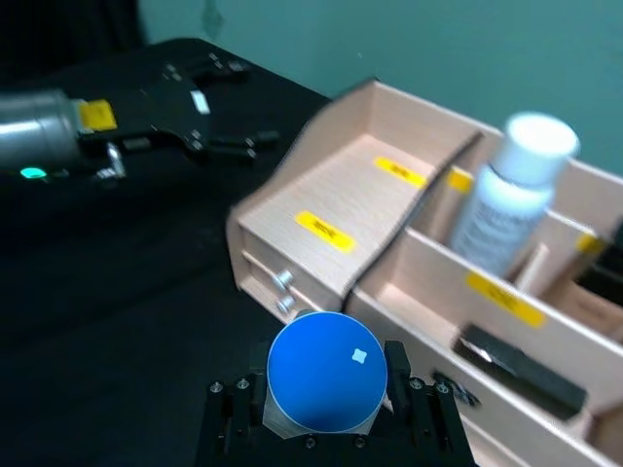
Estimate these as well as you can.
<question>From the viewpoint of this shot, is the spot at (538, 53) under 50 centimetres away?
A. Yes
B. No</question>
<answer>A.</answer>
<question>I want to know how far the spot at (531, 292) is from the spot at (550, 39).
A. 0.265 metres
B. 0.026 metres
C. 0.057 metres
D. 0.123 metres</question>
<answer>A.</answer>
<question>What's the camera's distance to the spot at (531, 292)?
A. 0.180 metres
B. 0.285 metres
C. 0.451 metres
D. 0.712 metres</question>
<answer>B.</answer>
